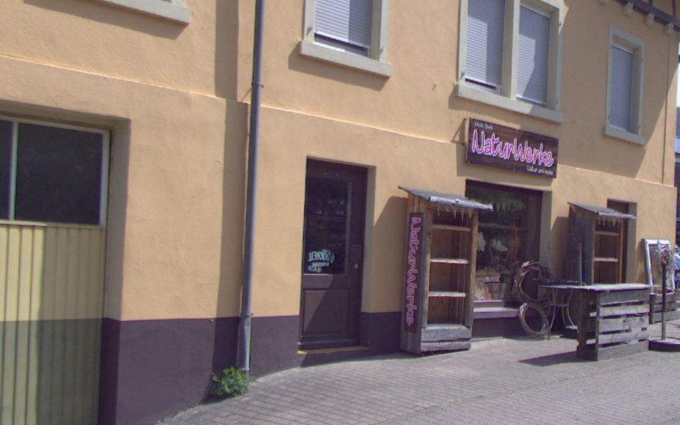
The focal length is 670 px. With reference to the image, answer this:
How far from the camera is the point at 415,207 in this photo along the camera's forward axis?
8.19m

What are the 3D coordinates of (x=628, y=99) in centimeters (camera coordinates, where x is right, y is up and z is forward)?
(513, 193, 1165)

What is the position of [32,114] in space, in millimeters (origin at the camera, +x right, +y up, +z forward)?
(-2646, 808, 6132)

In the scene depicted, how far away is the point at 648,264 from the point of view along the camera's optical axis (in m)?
11.5

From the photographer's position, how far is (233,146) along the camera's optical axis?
6.99 m

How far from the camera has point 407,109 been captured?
8.42 metres

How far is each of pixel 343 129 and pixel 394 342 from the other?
2553mm

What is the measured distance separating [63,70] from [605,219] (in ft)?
26.9

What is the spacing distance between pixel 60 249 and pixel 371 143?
3547mm

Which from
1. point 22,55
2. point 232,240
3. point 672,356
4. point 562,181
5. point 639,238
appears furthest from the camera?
point 639,238

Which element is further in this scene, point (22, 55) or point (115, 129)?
point (115, 129)

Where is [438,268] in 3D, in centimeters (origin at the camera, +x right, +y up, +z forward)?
(128, -68, 853)

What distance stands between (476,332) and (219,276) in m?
3.87

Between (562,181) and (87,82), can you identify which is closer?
(87,82)

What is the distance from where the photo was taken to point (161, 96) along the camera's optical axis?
6.52 meters

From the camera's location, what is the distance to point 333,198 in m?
10.4

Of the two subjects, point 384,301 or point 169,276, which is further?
point 384,301

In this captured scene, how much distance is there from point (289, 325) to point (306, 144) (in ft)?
6.27

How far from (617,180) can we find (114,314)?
8.37m

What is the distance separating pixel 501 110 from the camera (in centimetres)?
939

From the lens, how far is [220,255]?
688cm

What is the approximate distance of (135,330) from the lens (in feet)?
20.8

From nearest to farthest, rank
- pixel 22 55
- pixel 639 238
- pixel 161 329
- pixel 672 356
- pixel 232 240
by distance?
1. pixel 22 55
2. pixel 161 329
3. pixel 232 240
4. pixel 672 356
5. pixel 639 238
